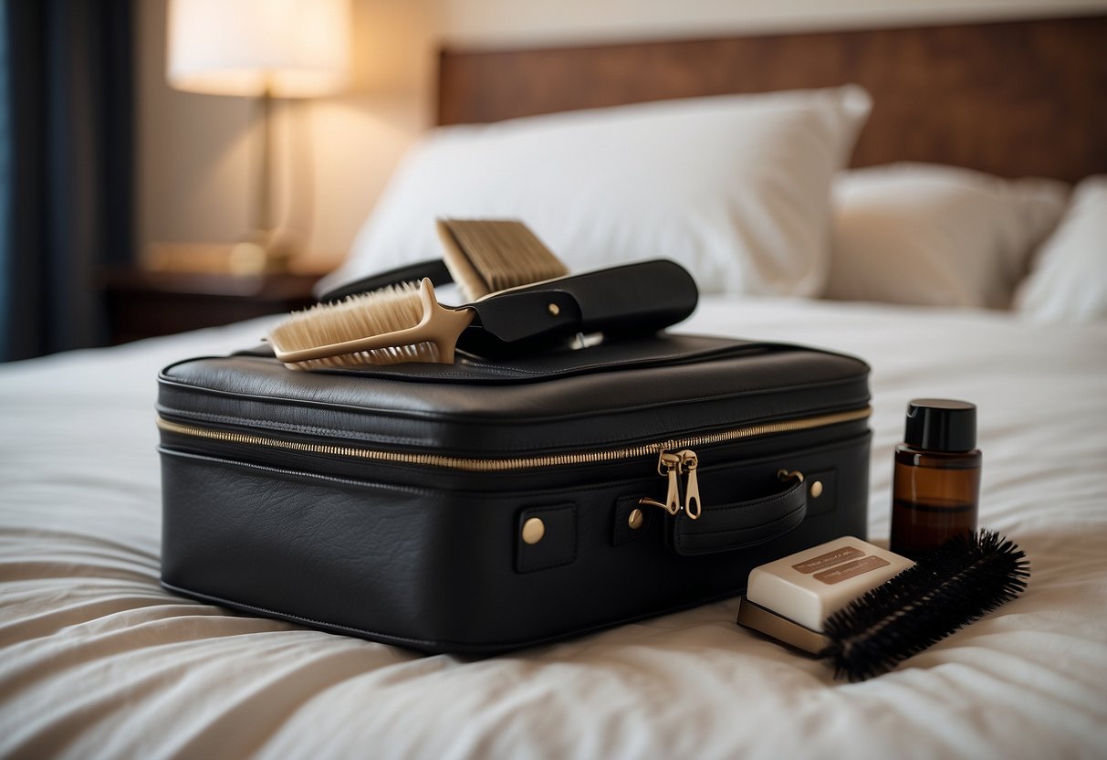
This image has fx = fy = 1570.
Which has the larger depth value, the white pillow located at [640, 187] or the brown glass bottle? the white pillow
How far away from the viewer does the black leather suitcase sit? ~752 mm
Check whether the distance from the camera to the black bristle brush located at [924, 604] exceeds 1000 mm. no
The surface at [573, 474] — depth? ~773 mm
What's the depth of the surface at [861, 596] in this frame? ~773 mm
